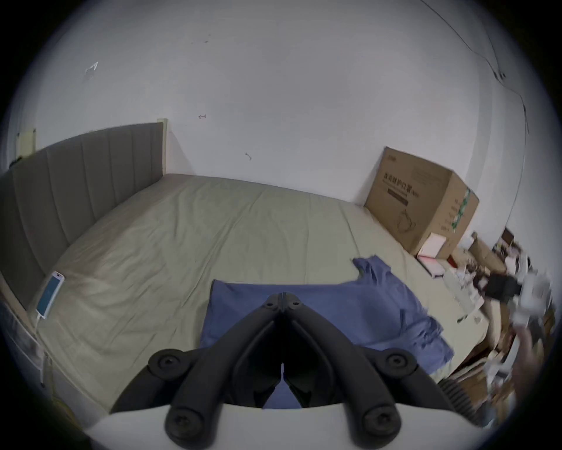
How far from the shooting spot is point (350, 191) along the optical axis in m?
1.17

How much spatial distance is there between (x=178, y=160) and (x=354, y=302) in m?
1.23

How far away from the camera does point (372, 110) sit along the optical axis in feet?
2.81

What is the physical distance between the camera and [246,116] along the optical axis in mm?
850

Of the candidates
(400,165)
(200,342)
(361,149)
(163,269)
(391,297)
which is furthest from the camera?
(361,149)

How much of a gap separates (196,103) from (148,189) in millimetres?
591

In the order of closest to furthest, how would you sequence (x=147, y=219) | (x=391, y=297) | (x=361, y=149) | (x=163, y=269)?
(x=163, y=269) → (x=391, y=297) → (x=147, y=219) → (x=361, y=149)

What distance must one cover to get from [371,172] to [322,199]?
471 millimetres

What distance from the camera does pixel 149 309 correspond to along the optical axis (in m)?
0.25

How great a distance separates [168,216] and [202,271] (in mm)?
320

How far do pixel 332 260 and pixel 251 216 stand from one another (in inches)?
14.09

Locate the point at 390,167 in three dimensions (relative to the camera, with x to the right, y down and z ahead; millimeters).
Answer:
(759, -406, 949)

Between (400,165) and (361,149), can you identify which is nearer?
(400,165)

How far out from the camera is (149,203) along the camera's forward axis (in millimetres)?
582

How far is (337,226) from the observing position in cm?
77.2

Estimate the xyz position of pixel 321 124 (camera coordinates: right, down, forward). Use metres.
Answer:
(0.255, -0.641, 0.907)

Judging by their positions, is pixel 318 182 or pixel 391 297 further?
pixel 318 182

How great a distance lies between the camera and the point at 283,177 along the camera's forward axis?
3.531 ft

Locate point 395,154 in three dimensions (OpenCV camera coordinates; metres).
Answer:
(0.780, -0.488, 0.897)

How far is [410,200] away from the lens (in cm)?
76.7

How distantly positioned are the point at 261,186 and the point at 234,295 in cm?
79.3

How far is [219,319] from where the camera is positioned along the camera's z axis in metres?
0.29

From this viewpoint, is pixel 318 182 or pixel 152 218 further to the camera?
pixel 318 182
